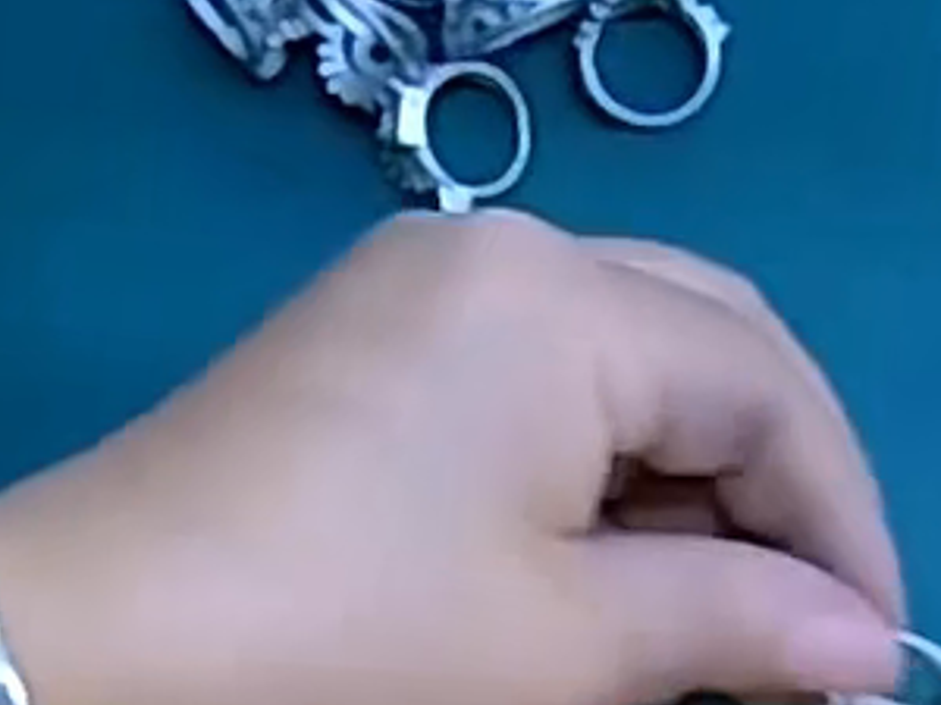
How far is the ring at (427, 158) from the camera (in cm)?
29.9
